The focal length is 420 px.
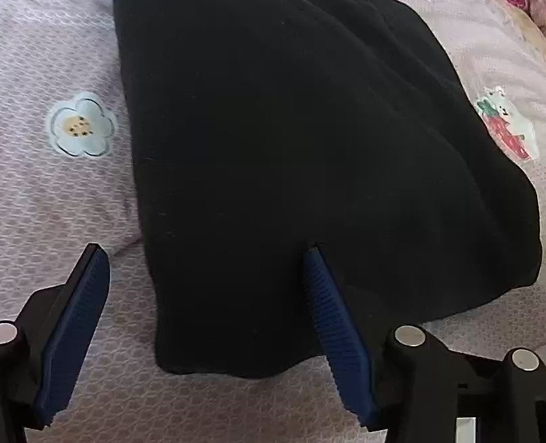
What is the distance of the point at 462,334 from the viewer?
200 mm

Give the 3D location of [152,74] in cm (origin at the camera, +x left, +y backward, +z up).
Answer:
(4.3, -14.1, 5.3)

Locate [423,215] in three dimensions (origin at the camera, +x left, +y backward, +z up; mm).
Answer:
(-59, -157, 1)

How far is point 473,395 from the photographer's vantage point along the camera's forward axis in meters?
0.073

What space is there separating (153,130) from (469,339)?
187mm

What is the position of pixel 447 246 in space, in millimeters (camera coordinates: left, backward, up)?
(-72, -163, -12)

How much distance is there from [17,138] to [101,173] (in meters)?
0.042

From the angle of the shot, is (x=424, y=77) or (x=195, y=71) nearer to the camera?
(x=195, y=71)

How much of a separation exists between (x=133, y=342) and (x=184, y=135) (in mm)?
74

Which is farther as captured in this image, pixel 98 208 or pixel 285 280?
pixel 98 208

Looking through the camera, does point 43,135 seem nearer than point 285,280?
No

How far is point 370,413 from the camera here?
7.2 cm

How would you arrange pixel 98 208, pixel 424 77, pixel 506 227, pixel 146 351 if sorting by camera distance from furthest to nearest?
pixel 424 77 > pixel 506 227 > pixel 98 208 > pixel 146 351

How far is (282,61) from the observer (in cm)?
15.3

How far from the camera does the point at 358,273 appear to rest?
0.456ft

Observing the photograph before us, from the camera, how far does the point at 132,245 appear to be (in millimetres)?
157

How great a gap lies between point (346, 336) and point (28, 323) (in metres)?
0.067

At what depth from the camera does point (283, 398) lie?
147 millimetres

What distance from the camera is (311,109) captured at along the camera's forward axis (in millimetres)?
149

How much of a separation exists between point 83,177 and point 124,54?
5.5 cm

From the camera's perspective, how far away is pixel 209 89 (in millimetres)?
139

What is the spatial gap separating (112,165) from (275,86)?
7.9 centimetres

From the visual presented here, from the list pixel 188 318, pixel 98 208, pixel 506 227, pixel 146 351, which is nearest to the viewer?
pixel 188 318
